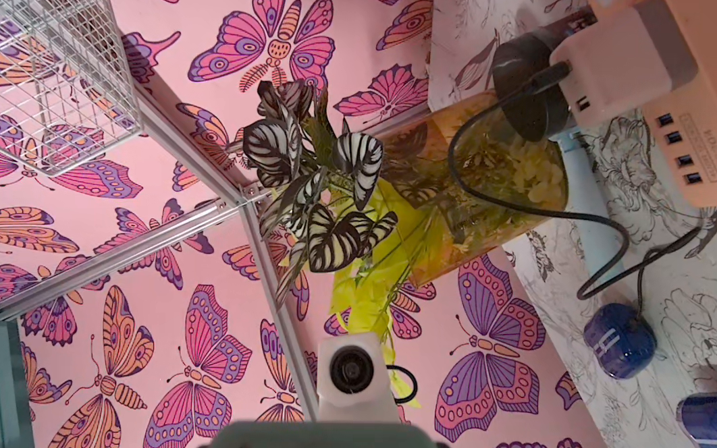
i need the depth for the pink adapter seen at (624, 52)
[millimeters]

Around 216 millimeters.

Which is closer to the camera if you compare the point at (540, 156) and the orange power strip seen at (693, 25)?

The orange power strip seen at (693, 25).

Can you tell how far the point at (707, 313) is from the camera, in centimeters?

Around 33.7 centimeters.

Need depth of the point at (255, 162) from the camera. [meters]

Around 0.401 meters.

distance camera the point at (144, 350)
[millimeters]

Around 869 millimeters.

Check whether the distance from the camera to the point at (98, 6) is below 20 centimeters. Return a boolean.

False

